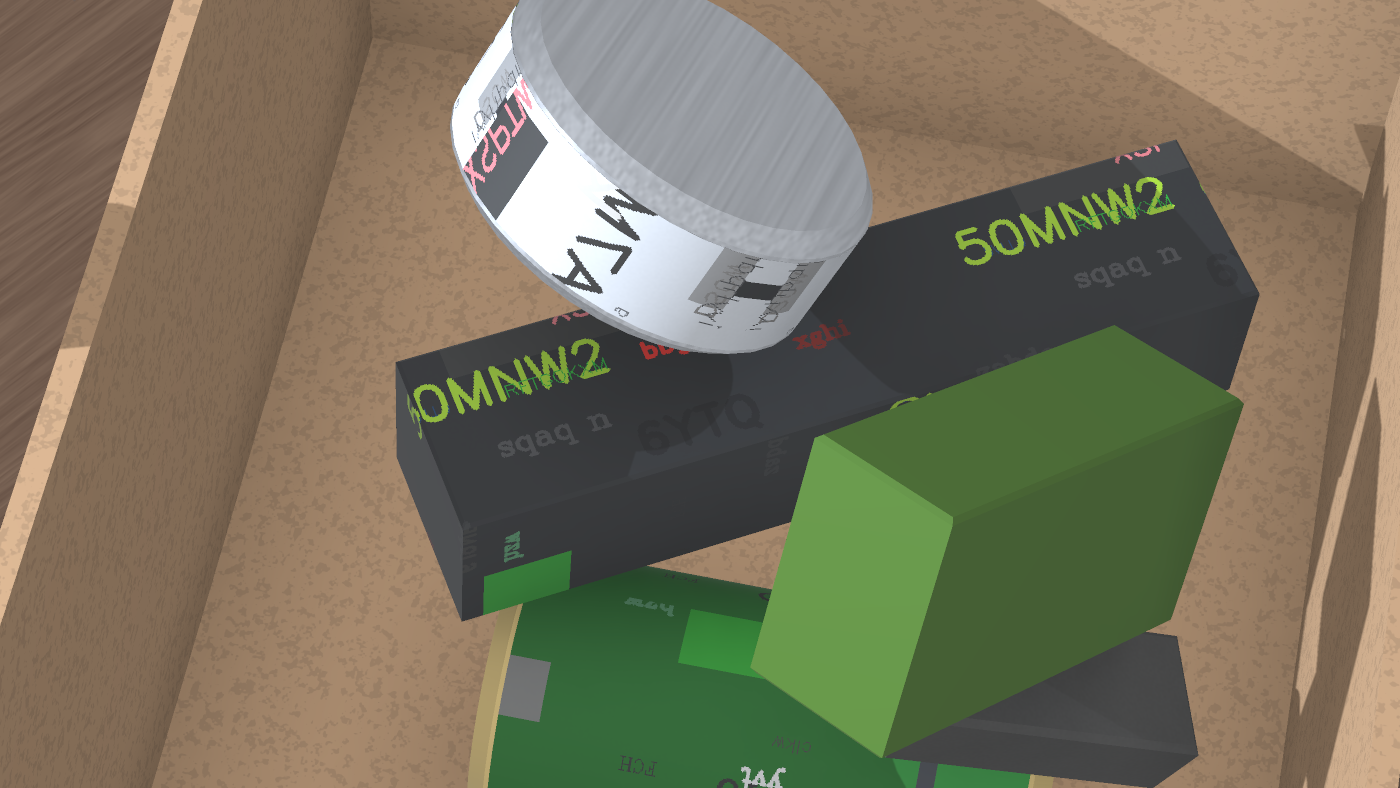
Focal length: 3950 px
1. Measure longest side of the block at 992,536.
0.111m
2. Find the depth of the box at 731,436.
0.818m
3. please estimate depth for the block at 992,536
0.736m
